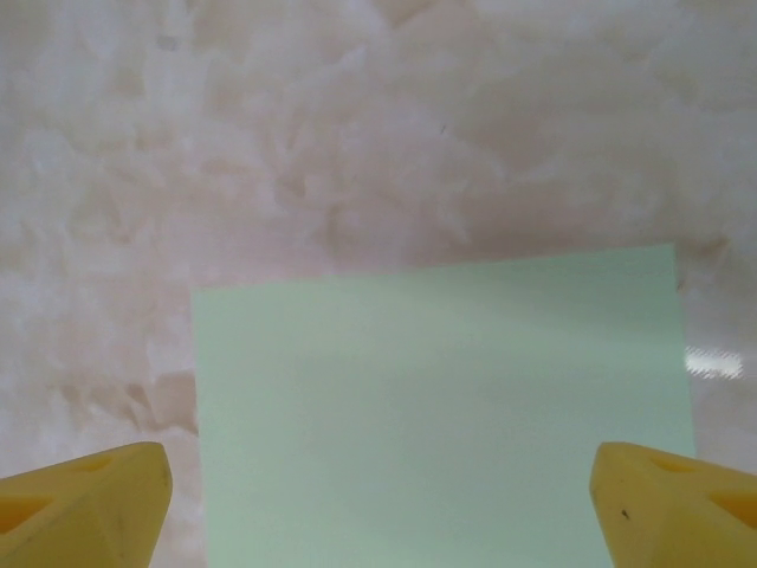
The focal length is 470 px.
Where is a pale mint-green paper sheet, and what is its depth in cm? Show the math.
Location: (416, 419)
Endpoints: (200, 442), (689, 402)
Size in the image = √((689 − 200)² + (442 − 402)²) = 491 px
True size ≈ 18.9 cm
Distance from the camera = focal length × true size / size in the image = 470 × 18.9 / 491 = 18.1 cm
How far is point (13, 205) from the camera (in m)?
0.22
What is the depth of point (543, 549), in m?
0.17
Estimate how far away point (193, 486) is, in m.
0.20
